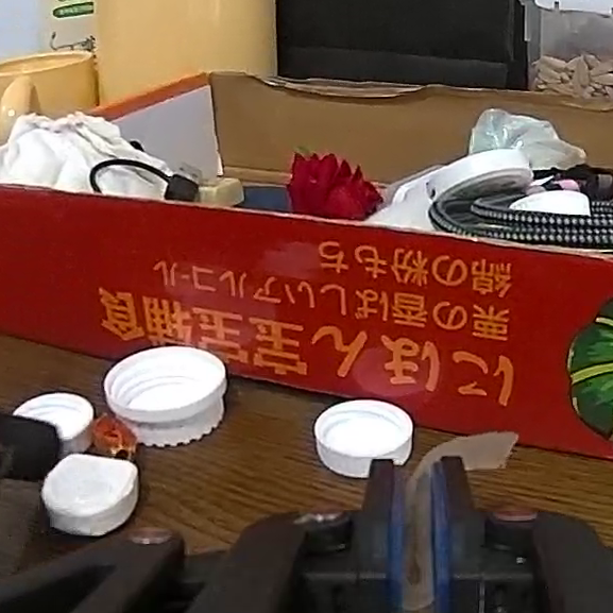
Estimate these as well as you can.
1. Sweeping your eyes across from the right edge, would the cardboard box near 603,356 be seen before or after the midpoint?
before
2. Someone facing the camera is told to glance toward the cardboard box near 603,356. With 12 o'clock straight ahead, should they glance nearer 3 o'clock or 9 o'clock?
9 o'clock
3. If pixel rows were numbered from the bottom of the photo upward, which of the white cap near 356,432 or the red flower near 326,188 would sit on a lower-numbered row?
the white cap
